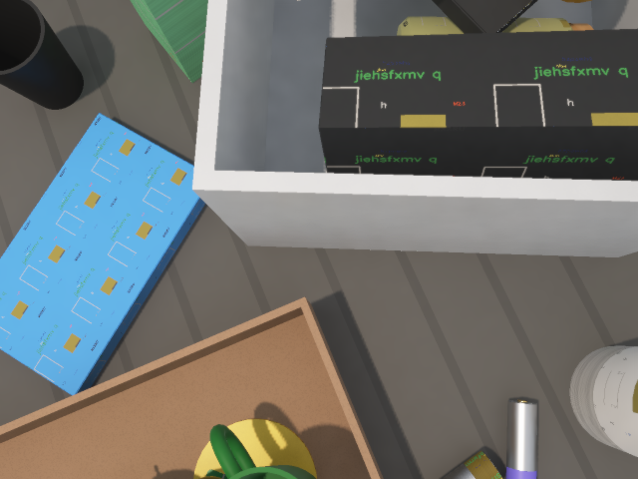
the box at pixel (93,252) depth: 43.4 centimetres
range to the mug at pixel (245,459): 37.1 centimetres
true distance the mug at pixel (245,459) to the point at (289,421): 5.8 centimetres
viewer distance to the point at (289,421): 42.1 centimetres
